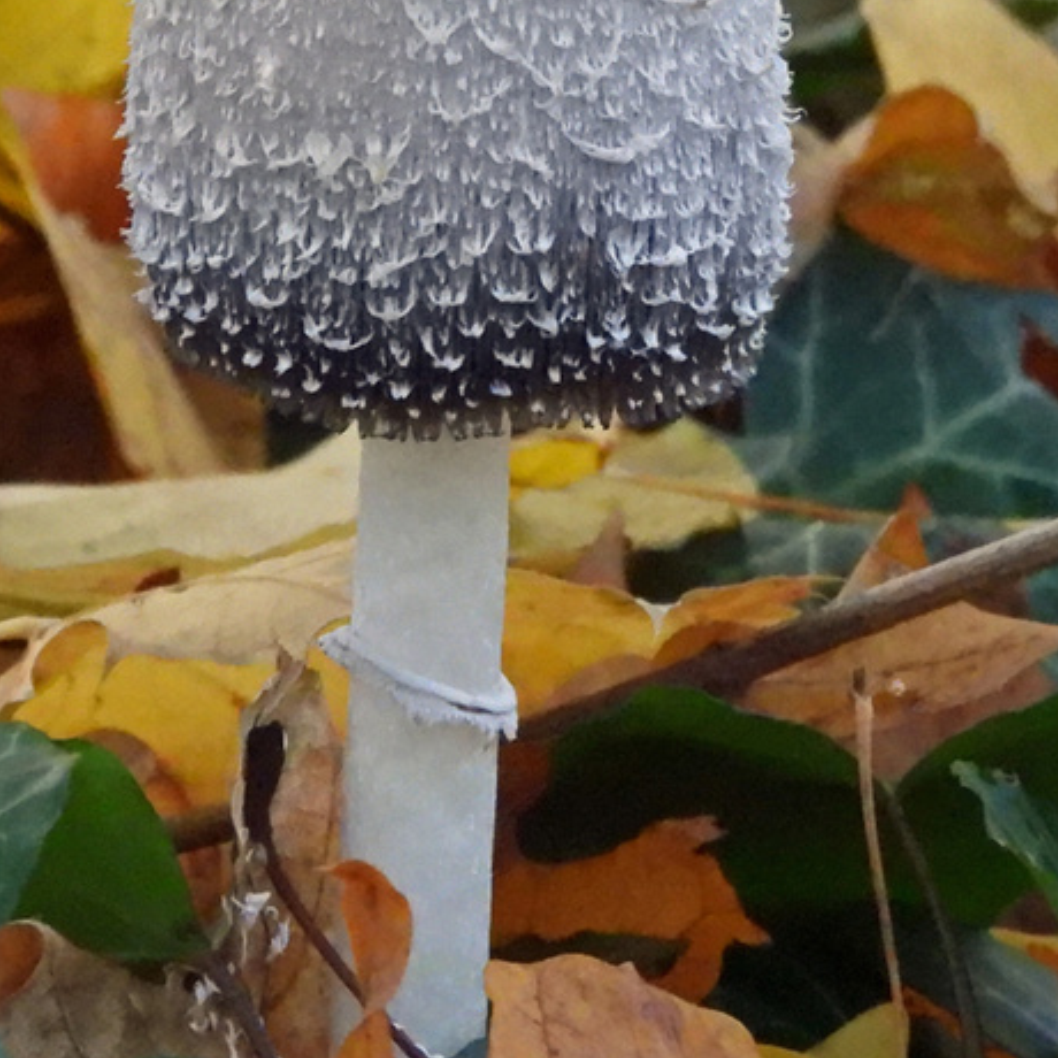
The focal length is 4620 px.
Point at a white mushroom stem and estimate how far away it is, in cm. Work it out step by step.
Pixel: (428, 709)
Opposite edges: (424, 442), (440, 1054)
Size in pixels = √((440 − 424)² + (1054 − 442)²) = 612 px
Actual size ≈ 5.0 cm
Distance = focal length × actual size / size in pixels = 4620 × 5.0 / 612 = 37.7 cm
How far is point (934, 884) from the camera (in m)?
0.41
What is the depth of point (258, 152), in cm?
35.2
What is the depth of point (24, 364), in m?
0.51
